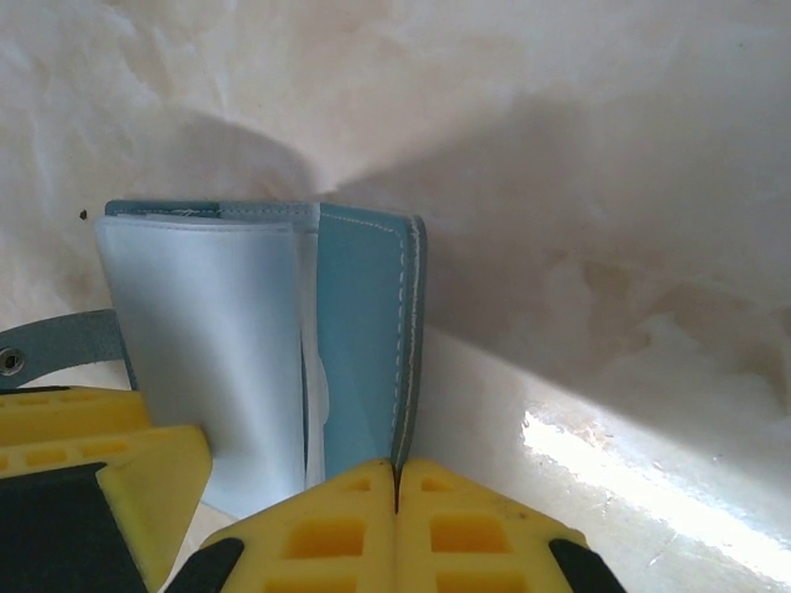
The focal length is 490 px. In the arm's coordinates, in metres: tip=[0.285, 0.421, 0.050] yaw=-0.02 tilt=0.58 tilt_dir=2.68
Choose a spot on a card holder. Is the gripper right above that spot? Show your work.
Card holder: pixel (357, 309)
Where the gripper would land: (472, 412)
Error right in the image ≈ -0.027 m
Error up in the image ≈ 0.025 m
Image right, in the arm's axes = (cos(yaw), sin(yaw)) = (cos(-0.02), sin(-0.02)) = (1.000, -0.020)
Image up, in the arm's axes = (-sin(yaw), cos(yaw)) = (0.020, 1.000)
Move = error right * image right + error up * image up = -0.027 * (1.000, -0.020) + 0.025 * (0.020, 1.000) = (-0.026, 0.026) m
New position = tip + move = (0.285, 0.421) + (-0.026, 0.026) = (0.259, 0.447) m
Length of the move = sqrt((-0.026)^2 + 0.026^2) = 0.037 m
Lined up (within 0.02 m)? 0.037 >= 0.02, so no
